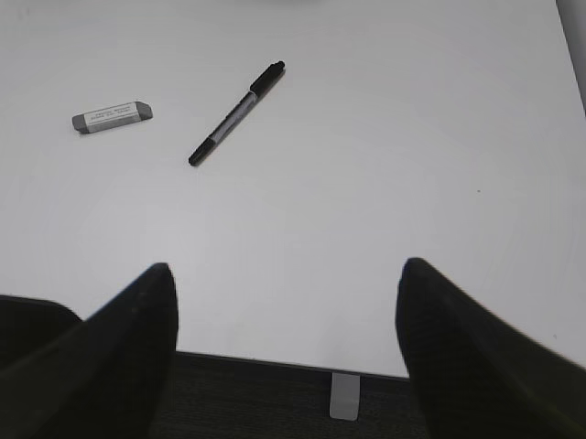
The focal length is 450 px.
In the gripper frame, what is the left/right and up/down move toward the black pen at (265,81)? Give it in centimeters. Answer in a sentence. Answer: Go 1.7 centimetres to the left and 0.3 centimetres up.
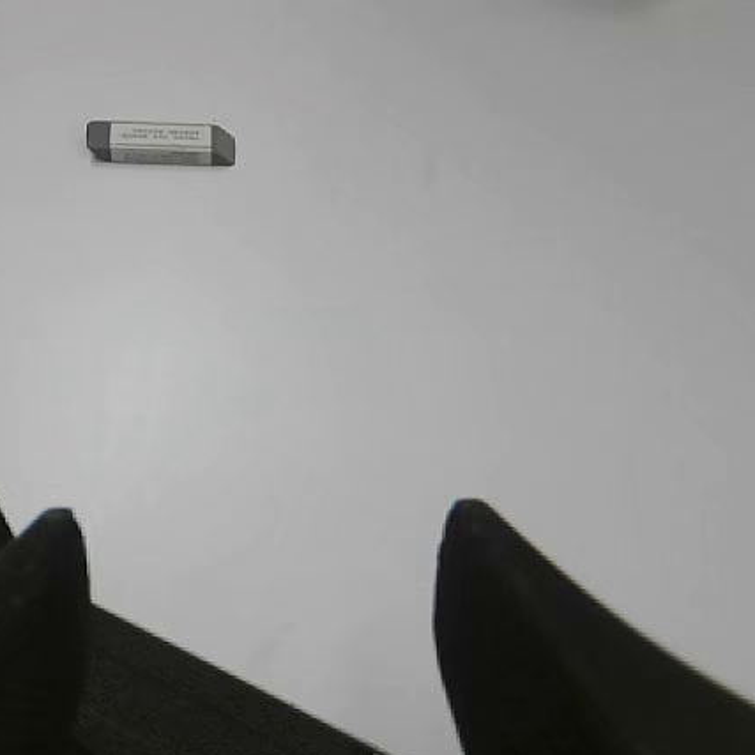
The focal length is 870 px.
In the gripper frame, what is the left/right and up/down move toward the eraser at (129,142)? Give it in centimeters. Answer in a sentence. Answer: Go 5.5 centimetres to the left and 1.6 centimetres up.
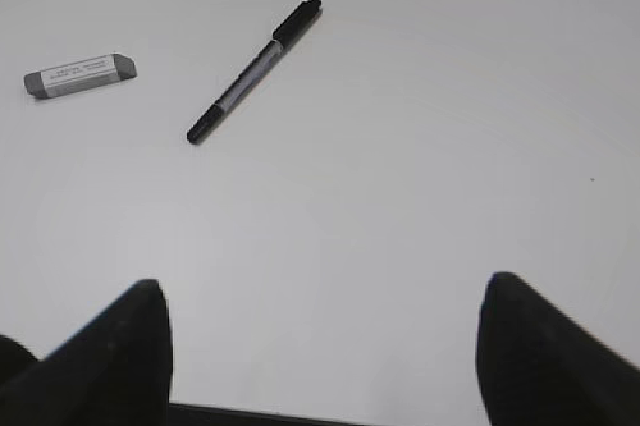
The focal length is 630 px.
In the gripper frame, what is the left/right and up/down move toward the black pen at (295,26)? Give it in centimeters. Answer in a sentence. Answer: Go 1.7 centimetres to the left and 0.3 centimetres up.
